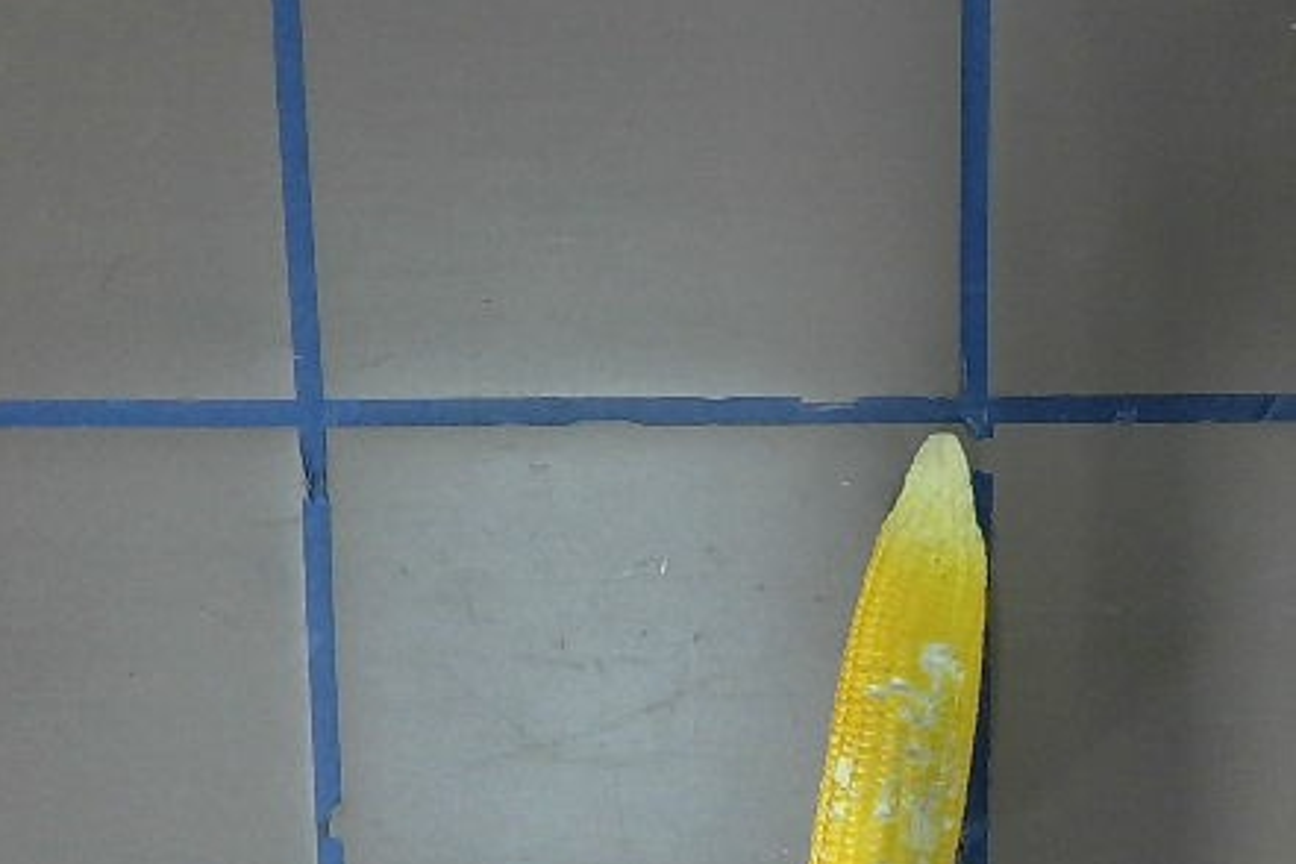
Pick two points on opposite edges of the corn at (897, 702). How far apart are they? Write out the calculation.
Real size ≈ 4.7 cm
Opposite edges: (838, 693), (975, 715)
Size in pixels = √((975 − 838)² + (715 − 693)²) = 139 px
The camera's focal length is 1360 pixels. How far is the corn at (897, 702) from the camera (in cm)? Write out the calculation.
Distance from the camera = focal length × real size / size in pixels = 1360 × 4.7 / 139 = 46.0 cm
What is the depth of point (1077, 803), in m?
0.505
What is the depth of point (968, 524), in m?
0.465
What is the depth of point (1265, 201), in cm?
47.5
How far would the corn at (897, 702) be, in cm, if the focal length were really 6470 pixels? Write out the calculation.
Distance from the camera = focal length × real size / size in pixels = 6470 × 4.7 / 139 = 218.8 cm
